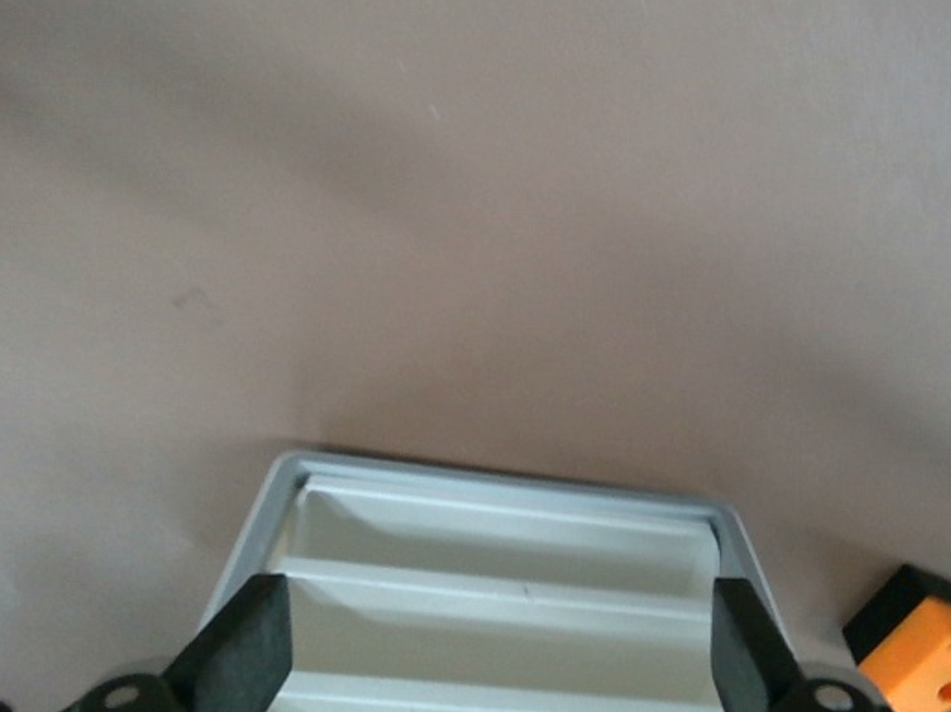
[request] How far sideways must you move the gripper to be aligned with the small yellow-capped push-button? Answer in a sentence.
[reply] Measured left/right from the fingertips, the small yellow-capped push-button sits 251 mm right.
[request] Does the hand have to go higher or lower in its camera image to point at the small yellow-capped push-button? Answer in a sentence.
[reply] To be aimed dead at the small yellow-capped push-button, I should move in my camera view down.
